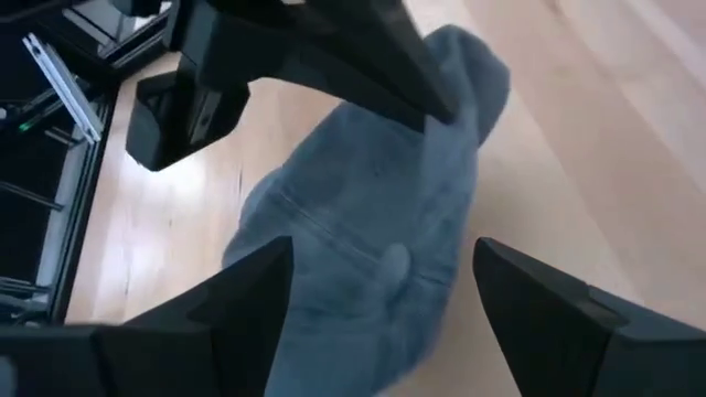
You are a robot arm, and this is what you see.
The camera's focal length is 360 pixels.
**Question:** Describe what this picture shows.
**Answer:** Black gripper parts are around a crumpled blue-grey piece of fabric on a light wooden surface, with dark equipment at the left edge.

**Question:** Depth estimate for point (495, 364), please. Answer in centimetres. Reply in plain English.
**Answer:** The camera sees point (495, 364) at a depth of 18.8 centimeters.

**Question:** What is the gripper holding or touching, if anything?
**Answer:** A blue-grey cloth

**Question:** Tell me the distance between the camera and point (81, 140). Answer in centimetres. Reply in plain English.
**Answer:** Point (81, 140) lies at roughly 52.0 centimeters from the camera.

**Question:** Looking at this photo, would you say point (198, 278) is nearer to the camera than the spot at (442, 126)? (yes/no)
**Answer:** No.

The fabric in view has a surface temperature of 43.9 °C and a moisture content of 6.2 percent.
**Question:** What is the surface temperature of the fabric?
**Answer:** The surface temperature of the fabric is 43.9 °C.

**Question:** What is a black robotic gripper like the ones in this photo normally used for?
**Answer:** It is normally used for grasping and moving objects.

